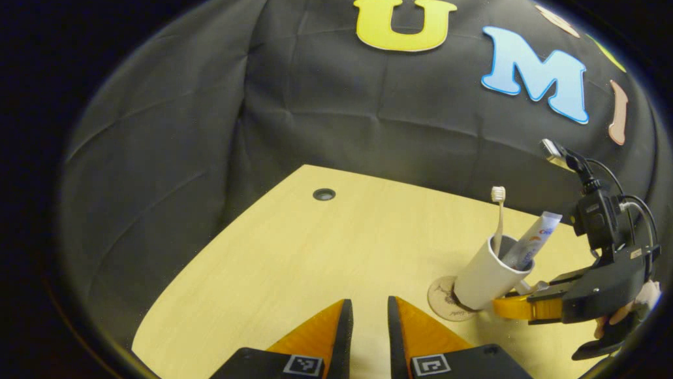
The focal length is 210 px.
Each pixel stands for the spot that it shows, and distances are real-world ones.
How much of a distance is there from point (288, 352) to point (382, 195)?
1.630 feet

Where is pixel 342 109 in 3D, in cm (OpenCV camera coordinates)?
(1.3, -33.0, 70.0)

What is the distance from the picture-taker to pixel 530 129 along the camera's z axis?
0.41 metres

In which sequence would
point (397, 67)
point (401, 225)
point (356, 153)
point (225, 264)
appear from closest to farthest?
point (225, 264) < point (401, 225) < point (397, 67) < point (356, 153)

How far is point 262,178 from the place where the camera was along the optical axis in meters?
1.03

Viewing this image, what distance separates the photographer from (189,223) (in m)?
0.76

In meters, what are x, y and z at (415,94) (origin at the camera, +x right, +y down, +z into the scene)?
(0.239, -0.357, 0.570)

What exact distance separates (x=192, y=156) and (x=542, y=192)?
1.36 m

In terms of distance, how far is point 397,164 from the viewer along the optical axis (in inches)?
27.81

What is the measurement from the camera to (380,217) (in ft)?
1.45

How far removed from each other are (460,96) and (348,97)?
37.8cm

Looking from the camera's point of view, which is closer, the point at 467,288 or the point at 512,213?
the point at 467,288

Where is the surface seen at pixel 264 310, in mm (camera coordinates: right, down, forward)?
(-105, 180, 225)

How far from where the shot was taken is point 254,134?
0.90m

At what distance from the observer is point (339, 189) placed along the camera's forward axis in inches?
22.20

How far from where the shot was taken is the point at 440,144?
60.4cm

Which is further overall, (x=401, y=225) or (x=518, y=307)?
(x=401, y=225)

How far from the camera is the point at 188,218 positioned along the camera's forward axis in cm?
75.7

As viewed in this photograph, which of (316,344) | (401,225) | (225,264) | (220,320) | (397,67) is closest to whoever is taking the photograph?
(316,344)

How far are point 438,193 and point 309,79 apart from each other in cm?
65.4

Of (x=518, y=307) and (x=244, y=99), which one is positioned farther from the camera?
(x=244, y=99)

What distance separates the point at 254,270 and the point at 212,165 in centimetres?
71.3

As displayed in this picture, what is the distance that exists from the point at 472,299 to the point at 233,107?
41.33 inches
